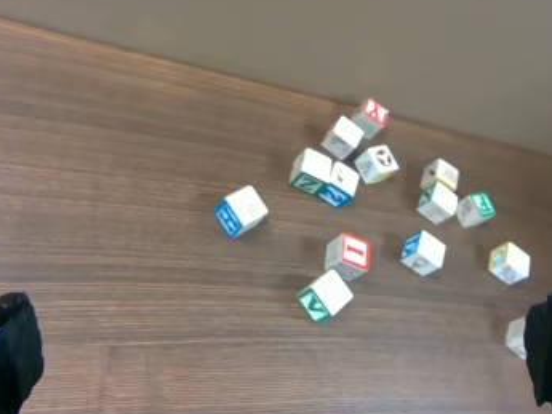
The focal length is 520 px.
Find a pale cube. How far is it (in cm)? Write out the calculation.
Position in the image: (424, 248)
Edge pixels: (408, 238), (439, 269)
Apparent size = √((439 - 408)² + (269 - 238)²) = 44 px
Actual size ≈ 4.2 cm
Depth = focal length × actual size / apparent size = 520 × 4.2 / 44 = 49.6 cm
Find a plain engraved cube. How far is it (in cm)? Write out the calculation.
Position in the image: (325, 296)
Edge pixels: (306, 311), (344, 282)
Apparent size = √((344 - 306)² + (311 - 282)²) = 48 px
Actual size ≈ 4.1 cm
Depth = focal length × actual size / apparent size = 520 × 4.1 / 48 = 44.4 cm
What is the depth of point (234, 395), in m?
0.391
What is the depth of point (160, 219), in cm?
44.2
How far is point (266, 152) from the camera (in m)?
0.533
